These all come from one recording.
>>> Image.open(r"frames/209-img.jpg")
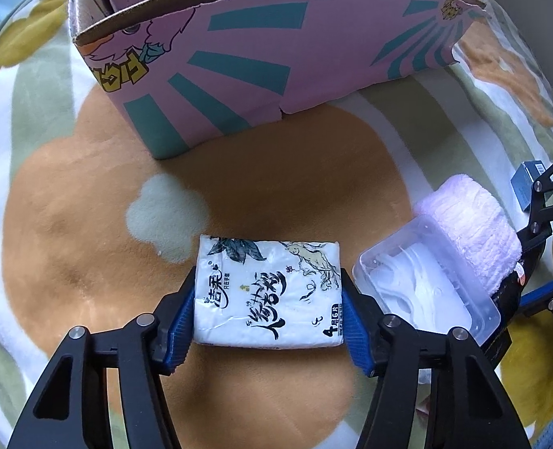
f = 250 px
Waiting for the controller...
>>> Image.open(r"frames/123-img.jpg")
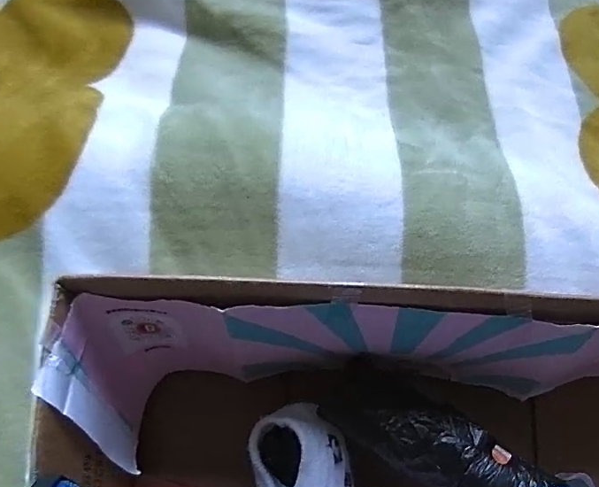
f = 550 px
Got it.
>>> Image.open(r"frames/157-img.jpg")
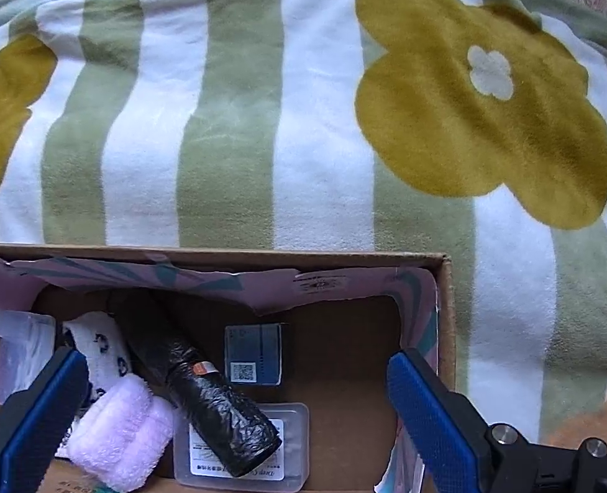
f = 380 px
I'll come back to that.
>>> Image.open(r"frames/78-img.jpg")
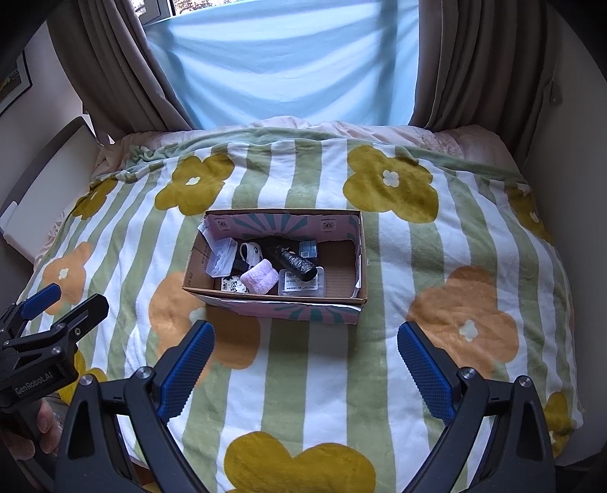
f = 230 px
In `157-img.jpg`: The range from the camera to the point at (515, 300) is 8.7 inches.
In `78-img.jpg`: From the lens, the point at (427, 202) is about 18.3 inches away.
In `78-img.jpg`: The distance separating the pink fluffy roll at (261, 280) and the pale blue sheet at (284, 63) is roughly 31.3 inches.
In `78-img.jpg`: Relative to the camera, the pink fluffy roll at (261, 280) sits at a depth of 15.5 inches.
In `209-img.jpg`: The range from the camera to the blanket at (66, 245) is 4.3 inches.
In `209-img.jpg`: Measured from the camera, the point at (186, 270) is 4.6 inches away.
